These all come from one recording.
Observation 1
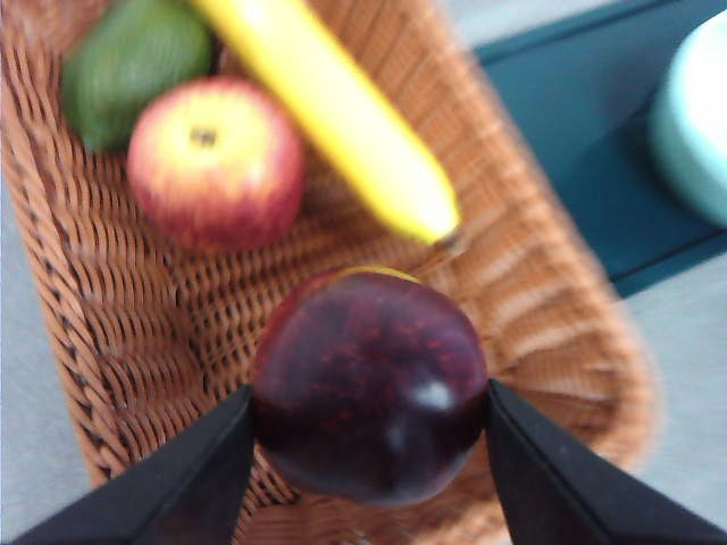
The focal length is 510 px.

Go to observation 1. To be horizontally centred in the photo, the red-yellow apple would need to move right.
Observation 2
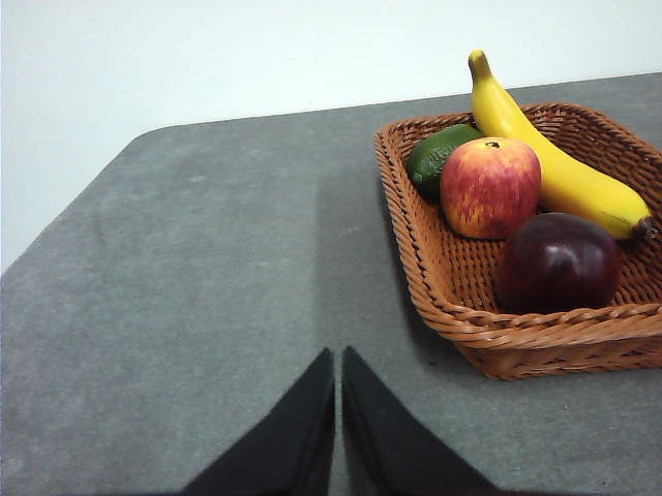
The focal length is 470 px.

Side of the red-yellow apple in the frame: right.
